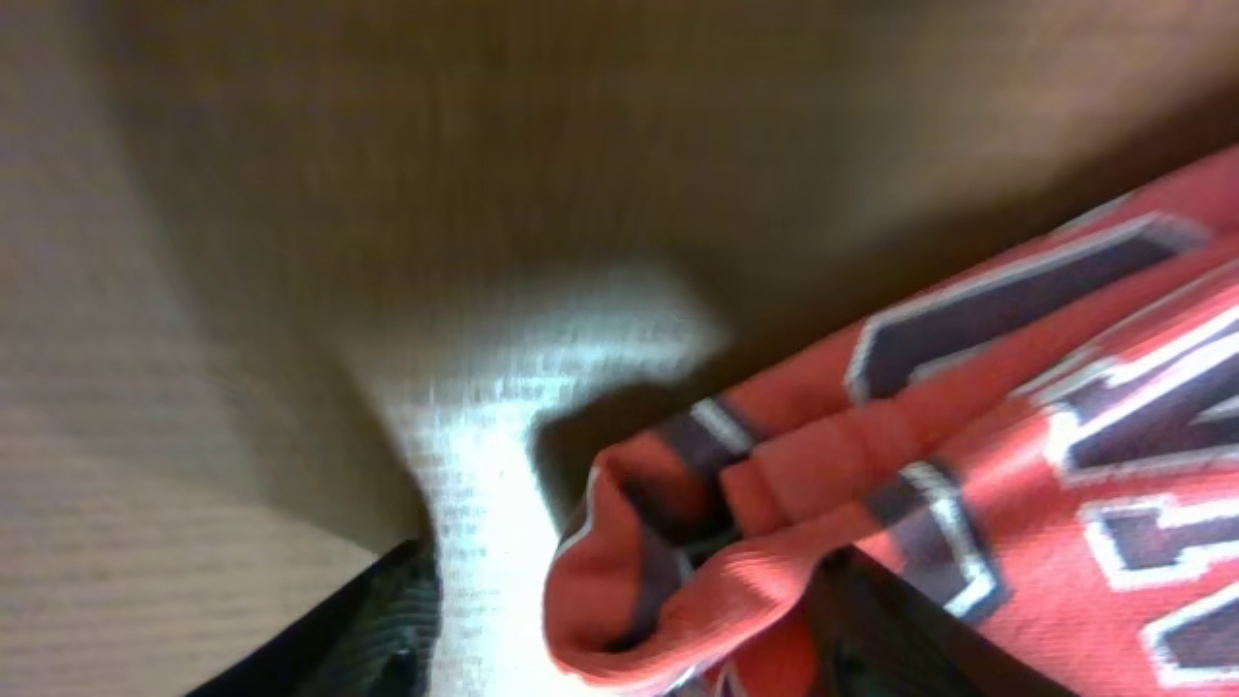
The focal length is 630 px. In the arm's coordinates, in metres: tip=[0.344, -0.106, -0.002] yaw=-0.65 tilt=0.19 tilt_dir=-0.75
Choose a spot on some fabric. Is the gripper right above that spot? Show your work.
Fabric: pixel (992, 438)
Spot straight below the gripper: (618, 572)
Error right in the image ≈ 0.048 m
Error up in the image ≈ 0.026 m
Image right, in the arm's axes = (cos(yaw), sin(yaw)) = (cos(-0.65), sin(-0.65)) = (0.796, -0.605)
Image up, in the arm's axes = (-sin(yaw), cos(yaw)) = (0.605, 0.796)
Move = error right * image right + error up * image up = 0.048 * (0.796, -0.605) + 0.026 * (0.605, 0.796) = (0.054, -0.008) m
New position = tip + move = (0.344, -0.106) + (0.054, -0.008) = (0.398, -0.114) m
Length of the move = sqrt(0.054^2 + (-0.008)^2) = 0.055 m
Lined up (within 0.02 m)? 0.055 >= 0.02, so no
